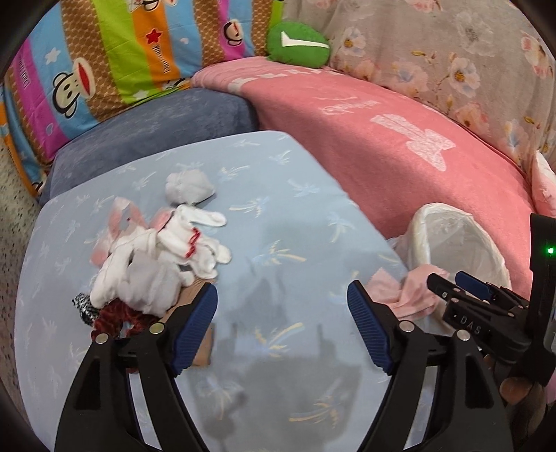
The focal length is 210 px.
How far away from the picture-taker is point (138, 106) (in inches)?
24.03

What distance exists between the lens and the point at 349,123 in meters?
0.410

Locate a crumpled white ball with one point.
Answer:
[189, 186]

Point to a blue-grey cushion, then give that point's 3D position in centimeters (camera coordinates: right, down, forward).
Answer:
(156, 129), at (-34.8, -27.3, 47.1)

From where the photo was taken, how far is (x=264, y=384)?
0.153 meters

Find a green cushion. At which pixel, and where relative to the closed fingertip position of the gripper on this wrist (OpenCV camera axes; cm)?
[299,43], offset (8.4, -97.5, 66.0)

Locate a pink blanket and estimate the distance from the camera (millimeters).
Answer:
(400, 146), 363 millimeters

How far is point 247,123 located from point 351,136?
38.9cm

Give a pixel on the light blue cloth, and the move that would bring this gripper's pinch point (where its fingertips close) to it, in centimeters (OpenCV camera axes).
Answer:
[285, 216], offset (0.4, -5.0, 14.9)

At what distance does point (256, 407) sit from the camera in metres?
0.138

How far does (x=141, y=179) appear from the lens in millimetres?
310

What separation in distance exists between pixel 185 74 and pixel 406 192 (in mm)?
955

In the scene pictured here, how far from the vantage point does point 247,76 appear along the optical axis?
0.622 meters

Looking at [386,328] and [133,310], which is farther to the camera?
[133,310]

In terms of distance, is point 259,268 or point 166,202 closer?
point 259,268

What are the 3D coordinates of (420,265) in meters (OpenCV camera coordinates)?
(0.168, 0.046, 0.218)

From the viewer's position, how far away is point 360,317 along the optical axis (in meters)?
0.094

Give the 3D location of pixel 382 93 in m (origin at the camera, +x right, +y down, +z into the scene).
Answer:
(0.396, -0.538, 0.664)

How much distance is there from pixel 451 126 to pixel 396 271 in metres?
0.760

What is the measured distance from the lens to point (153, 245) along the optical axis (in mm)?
193

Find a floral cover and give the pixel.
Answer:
[452, 52]

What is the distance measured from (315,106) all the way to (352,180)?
7.91 inches

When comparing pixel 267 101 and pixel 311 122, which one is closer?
pixel 311 122
